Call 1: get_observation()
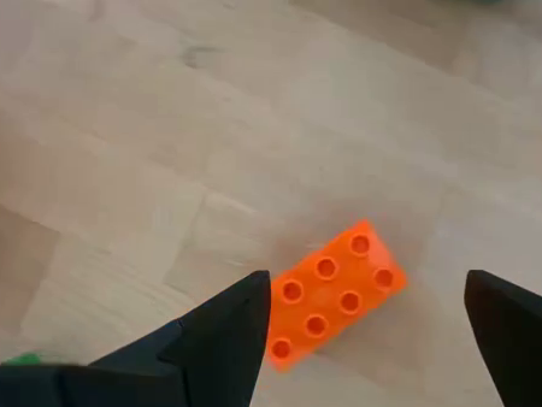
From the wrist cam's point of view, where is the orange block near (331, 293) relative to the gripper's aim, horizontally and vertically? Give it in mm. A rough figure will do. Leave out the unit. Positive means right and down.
-10, 18
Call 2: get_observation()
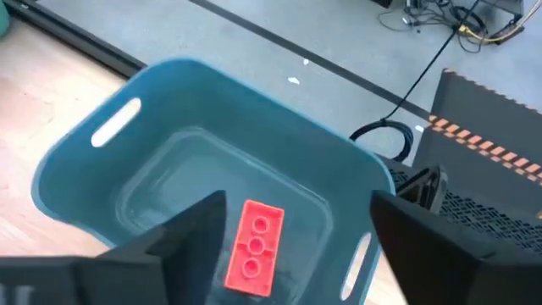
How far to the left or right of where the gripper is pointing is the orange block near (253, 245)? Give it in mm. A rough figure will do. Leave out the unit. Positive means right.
-24
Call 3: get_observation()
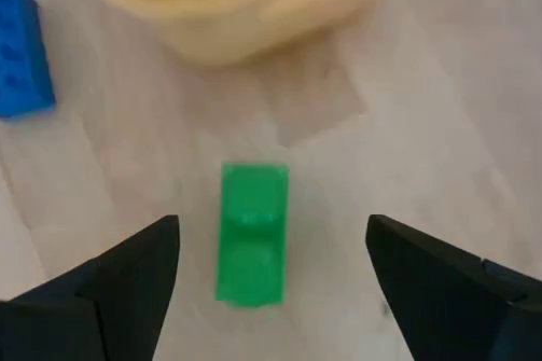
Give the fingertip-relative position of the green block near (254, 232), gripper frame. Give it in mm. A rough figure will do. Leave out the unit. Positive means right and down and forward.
-4, 22, 35
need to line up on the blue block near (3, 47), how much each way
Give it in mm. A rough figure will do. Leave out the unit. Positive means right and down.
-124, -52
